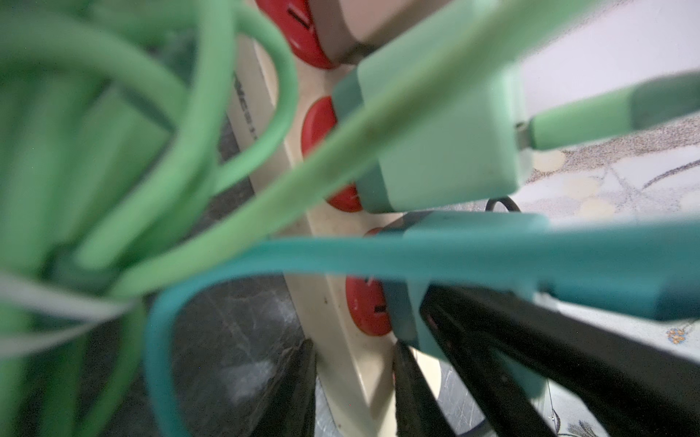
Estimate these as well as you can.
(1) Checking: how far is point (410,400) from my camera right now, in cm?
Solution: Close to 6.7 cm.
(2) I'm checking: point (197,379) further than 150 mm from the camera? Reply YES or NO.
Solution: NO.
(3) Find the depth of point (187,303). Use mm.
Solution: Point (187,303) sits about 64 mm away.
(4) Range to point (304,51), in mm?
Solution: I'd say 77 mm.
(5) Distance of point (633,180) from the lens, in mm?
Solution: Around 319 mm.
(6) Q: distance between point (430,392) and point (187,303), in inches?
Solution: My estimate is 2.7 in.
